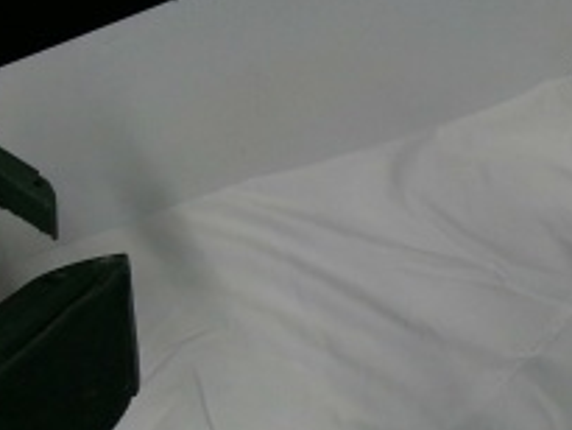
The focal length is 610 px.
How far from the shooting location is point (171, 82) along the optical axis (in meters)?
0.385

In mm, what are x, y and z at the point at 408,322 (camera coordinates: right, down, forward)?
(52, 45, 251)

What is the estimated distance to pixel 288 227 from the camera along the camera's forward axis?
11.67 inches

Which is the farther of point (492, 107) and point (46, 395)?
point (492, 107)

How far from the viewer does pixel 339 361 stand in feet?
0.812

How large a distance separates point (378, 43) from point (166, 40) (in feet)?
0.463

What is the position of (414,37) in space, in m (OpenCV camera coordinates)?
(0.079, -0.109, 0.367)

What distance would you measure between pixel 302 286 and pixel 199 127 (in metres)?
0.128

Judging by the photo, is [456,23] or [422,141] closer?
[422,141]

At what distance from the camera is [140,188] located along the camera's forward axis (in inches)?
13.18

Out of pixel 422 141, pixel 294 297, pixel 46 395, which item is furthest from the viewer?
pixel 422 141

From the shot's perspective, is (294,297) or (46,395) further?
(294,297)

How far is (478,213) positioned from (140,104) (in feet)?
0.698

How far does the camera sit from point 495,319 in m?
0.242

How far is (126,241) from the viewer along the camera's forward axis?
31.3 cm

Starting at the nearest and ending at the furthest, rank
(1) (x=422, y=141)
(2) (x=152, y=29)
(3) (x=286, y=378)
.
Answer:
(3) (x=286, y=378) < (1) (x=422, y=141) < (2) (x=152, y=29)

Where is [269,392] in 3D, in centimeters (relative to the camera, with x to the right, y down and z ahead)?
(-0.6, 7.2, 24.7)

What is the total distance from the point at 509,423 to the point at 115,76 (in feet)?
1.019

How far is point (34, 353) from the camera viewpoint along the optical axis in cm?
6.7

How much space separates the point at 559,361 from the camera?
225 mm

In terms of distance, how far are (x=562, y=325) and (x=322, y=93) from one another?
189 mm

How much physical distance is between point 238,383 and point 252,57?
214 millimetres

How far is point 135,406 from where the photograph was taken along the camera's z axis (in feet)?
0.844
